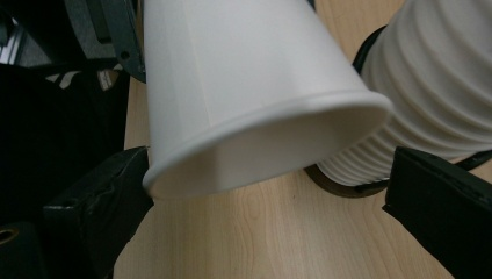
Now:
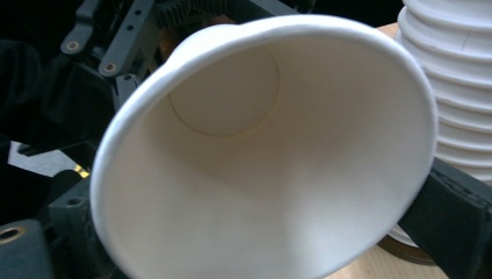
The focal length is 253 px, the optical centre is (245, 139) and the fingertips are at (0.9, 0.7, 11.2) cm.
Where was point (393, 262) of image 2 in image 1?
[317, 191]
